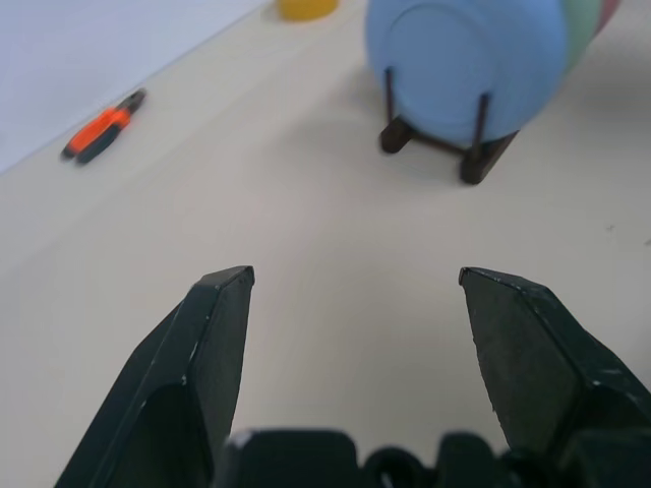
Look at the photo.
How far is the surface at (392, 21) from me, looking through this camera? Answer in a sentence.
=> Relative to the camera, the surface at (392, 21) sits at a depth of 340 millimeters.
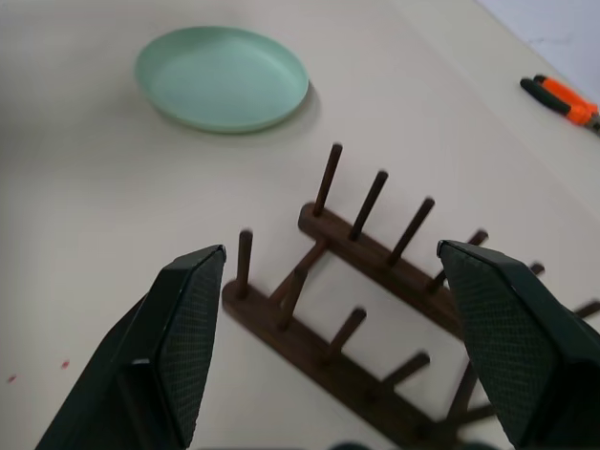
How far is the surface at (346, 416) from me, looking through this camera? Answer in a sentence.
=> Relative to the camera, the surface at (346, 416) sits at a depth of 248 millimeters.
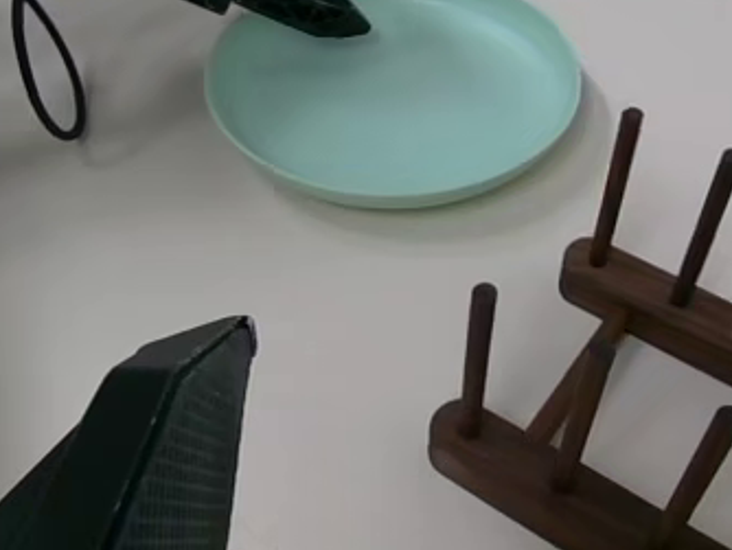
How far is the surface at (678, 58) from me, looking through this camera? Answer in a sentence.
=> Relative to the camera, the surface at (678, 58) sits at a depth of 460 millimeters.
